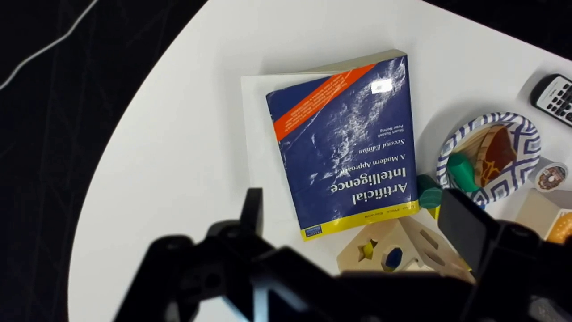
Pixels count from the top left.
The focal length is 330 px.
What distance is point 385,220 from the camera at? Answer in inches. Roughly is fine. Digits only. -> 21
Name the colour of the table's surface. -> The table's surface is white.
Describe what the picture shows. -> A dark gripper is above a white table holding a blue book titled Artificial Intelligence, a wooden shape-sorting toy, a patterned bowl with items in it, and part of a remote-like device with buttons.
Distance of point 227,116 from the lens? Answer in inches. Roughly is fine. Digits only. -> 19
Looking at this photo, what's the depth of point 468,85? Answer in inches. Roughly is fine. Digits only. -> 18
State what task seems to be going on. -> Reaching for a book
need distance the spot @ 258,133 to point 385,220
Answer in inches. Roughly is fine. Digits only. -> 10
